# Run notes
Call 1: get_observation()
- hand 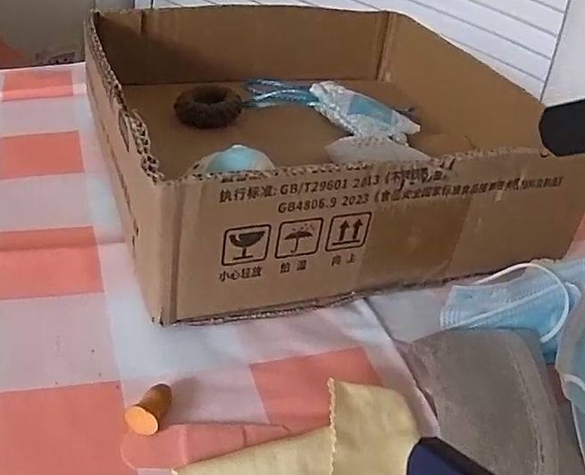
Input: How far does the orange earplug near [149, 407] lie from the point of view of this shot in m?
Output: 0.241 m
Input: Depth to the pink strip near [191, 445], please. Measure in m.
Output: 0.240 m
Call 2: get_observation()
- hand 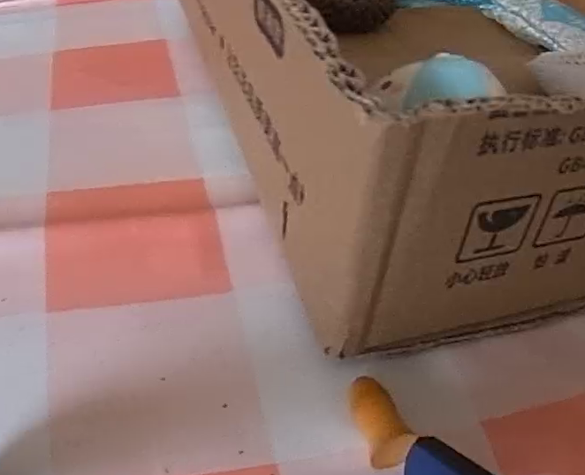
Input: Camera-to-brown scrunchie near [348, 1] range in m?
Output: 0.286 m
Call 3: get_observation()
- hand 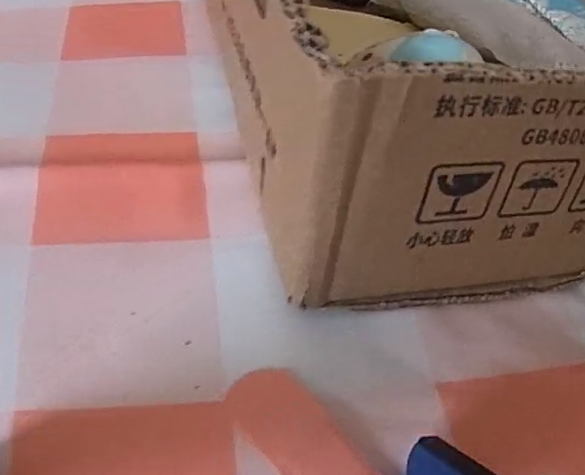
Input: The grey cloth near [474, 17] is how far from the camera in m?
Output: 0.243 m
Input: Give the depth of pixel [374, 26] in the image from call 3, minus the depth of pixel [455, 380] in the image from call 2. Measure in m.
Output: 0.081 m
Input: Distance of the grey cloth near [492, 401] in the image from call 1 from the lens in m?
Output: 0.260 m
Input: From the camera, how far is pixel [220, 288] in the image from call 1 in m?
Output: 0.284 m
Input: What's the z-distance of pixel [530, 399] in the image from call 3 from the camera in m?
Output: 0.173 m
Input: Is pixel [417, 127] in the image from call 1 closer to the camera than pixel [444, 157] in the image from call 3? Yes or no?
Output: no
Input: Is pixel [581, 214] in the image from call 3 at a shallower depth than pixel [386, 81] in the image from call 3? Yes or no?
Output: no
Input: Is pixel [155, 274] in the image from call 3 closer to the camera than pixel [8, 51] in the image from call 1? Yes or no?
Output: yes
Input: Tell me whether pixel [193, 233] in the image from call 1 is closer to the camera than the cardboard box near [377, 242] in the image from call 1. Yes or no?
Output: yes
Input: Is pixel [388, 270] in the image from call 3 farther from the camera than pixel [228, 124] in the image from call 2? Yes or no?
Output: no
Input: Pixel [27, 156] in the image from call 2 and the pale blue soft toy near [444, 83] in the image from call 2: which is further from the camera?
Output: pixel [27, 156] in the image from call 2
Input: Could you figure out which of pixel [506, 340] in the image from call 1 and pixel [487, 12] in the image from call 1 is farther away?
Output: pixel [487, 12] in the image from call 1
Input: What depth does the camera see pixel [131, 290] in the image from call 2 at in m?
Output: 0.189 m
